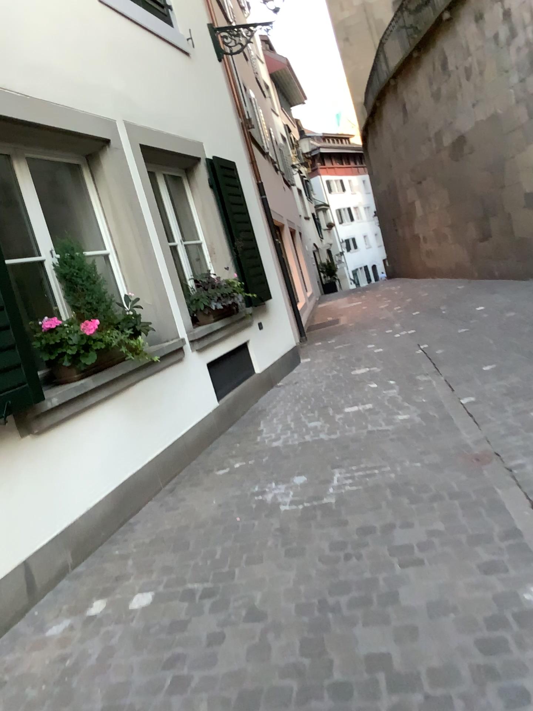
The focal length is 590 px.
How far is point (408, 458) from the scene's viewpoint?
3.51 metres

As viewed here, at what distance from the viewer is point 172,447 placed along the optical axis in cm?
412

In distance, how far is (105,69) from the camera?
4.36 m

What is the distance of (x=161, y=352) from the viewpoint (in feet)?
14.4

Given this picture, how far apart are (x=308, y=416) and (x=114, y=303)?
6.20 ft

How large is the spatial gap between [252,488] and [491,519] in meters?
1.45

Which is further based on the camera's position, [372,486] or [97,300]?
[97,300]

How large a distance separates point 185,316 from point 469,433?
233cm

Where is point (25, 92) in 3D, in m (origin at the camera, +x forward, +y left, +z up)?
(3.38, 1.38, 1.47)

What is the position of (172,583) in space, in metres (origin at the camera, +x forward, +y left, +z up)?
(2.65, 0.42, -1.06)

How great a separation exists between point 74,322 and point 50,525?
1.22 m

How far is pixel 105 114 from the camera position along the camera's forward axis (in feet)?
13.7

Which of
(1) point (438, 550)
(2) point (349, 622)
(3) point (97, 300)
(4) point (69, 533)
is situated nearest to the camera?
(2) point (349, 622)

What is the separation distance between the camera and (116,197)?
4.32 m

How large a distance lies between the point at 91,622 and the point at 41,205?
275 cm

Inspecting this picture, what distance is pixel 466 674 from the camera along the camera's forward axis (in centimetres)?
173

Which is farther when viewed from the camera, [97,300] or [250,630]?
[97,300]

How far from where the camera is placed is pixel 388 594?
2203 mm

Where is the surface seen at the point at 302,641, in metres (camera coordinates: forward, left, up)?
(2.05, -0.13, -1.02)

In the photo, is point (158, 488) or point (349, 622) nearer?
point (349, 622)

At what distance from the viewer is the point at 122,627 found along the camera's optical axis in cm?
238

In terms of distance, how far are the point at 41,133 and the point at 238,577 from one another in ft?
9.38

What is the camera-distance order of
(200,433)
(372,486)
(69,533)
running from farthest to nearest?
(200,433) > (372,486) > (69,533)
